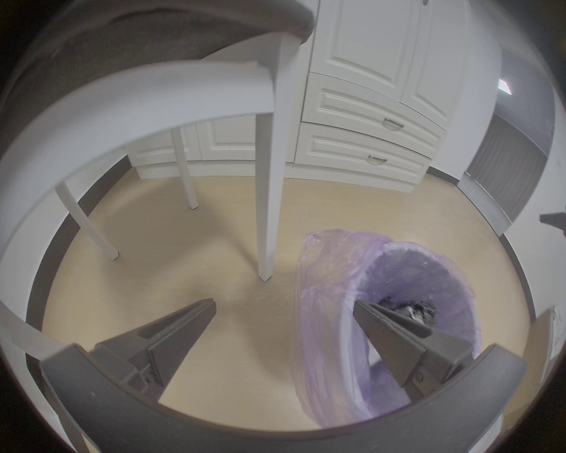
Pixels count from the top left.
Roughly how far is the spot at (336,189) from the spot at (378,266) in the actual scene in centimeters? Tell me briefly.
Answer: 58.7 cm
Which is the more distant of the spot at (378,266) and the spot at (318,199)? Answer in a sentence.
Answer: The spot at (318,199) is the more distant one.
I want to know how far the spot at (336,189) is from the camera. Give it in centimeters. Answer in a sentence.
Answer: It's roughly 68.9 cm from the lens.
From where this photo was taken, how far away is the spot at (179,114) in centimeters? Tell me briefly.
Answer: 6.3 cm from the camera.
